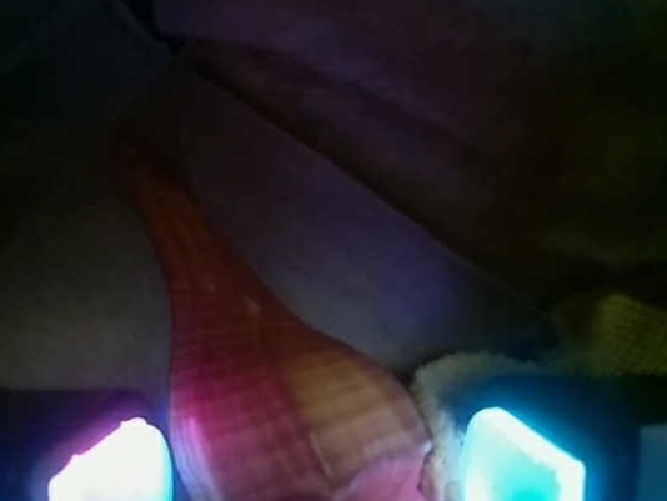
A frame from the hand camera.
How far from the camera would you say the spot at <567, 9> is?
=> 6.7 cm
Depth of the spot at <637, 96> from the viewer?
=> 7.2 cm
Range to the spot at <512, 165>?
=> 8.6 cm
